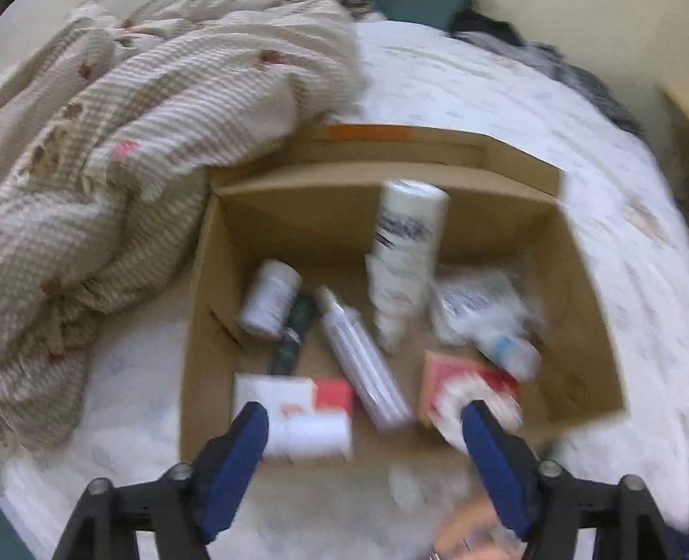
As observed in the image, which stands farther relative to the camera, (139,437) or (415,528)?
(139,437)

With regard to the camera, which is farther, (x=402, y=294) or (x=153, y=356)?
(x=153, y=356)

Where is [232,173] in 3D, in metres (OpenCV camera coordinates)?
(-0.089, -0.086, 0.234)

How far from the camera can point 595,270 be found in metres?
0.301

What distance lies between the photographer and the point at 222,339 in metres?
0.215

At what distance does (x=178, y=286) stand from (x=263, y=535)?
237 mm

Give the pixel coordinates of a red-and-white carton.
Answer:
[307, 411]

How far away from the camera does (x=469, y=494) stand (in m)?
0.197

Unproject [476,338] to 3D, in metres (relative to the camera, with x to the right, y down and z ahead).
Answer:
(0.114, 0.049, 0.256)

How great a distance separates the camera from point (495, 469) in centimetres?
7.4

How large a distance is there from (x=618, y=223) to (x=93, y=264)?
0.631 metres

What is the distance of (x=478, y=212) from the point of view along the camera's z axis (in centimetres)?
23.7

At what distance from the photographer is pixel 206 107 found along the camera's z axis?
0.199m

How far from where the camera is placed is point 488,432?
0.279 feet

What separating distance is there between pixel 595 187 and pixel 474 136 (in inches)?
9.39

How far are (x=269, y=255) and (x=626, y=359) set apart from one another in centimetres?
40.5

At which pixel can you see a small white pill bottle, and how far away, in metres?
(270, 298), 0.249 metres

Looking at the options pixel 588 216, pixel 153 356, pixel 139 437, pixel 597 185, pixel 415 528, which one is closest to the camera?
pixel 415 528

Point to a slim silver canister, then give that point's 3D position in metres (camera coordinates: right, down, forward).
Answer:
[364, 365], at (0.015, 0.062, 0.227)

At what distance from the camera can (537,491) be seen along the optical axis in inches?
2.27
